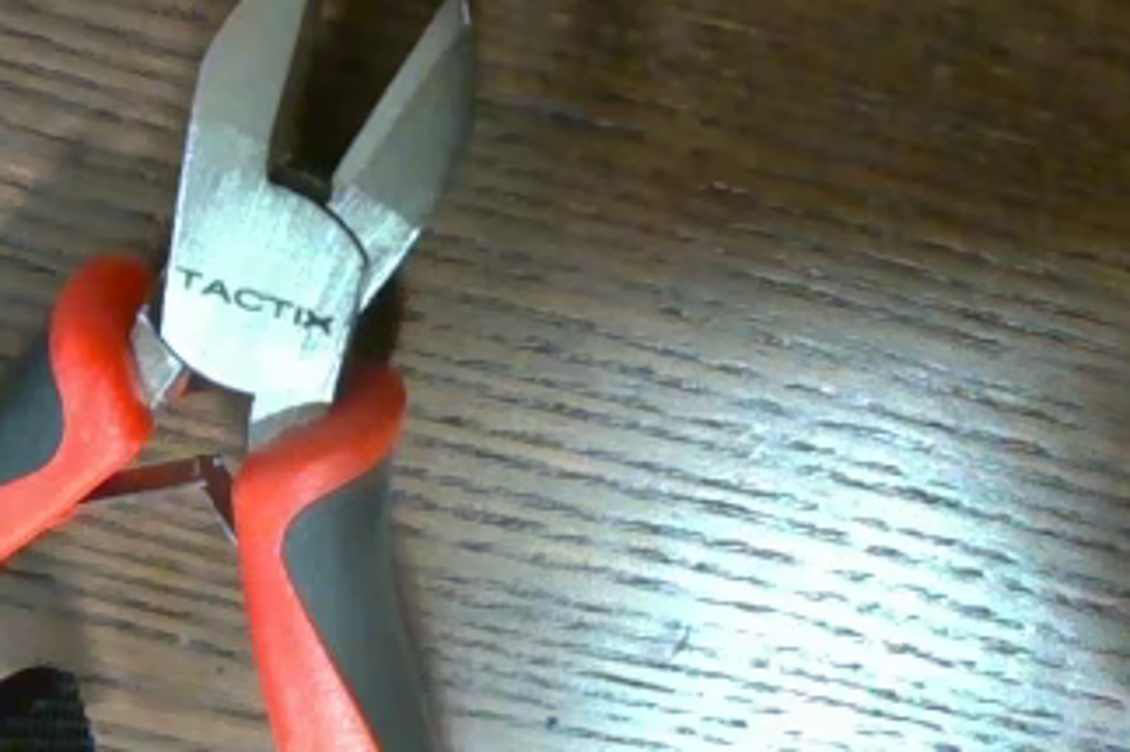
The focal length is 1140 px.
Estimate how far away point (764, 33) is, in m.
0.08
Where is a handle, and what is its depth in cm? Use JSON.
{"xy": [337, 662], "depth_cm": 8.5}
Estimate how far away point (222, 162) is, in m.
0.07
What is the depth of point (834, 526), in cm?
9.3
